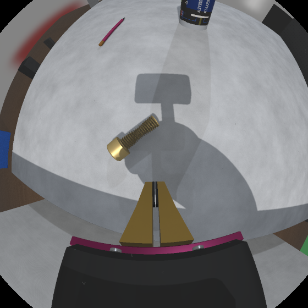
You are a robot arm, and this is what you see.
1. Quick one: the bolt located at (127, 141) or the pen located at (110, 32), which is farther out from the camera? Answer in a sentence.
The pen lies farther out.
2. What distance separates pixel (184, 221) from the camera? (Unit: mm) Tell me briefly.
Close to 142 mm.
3. How much is the distance from the pen located at (110, 32) to the bolt located at (127, 141)? (Unit: mm) Answer in a sentence.
That's roughly 261 mm.
4. Give the depth of pixel (172, 128) relative to the camera. (Unit: mm) Answer in a sentence.
That's 148 mm.
5. Under 60 mm from the camera, pixel (63, 171)? (Y/N)
N.
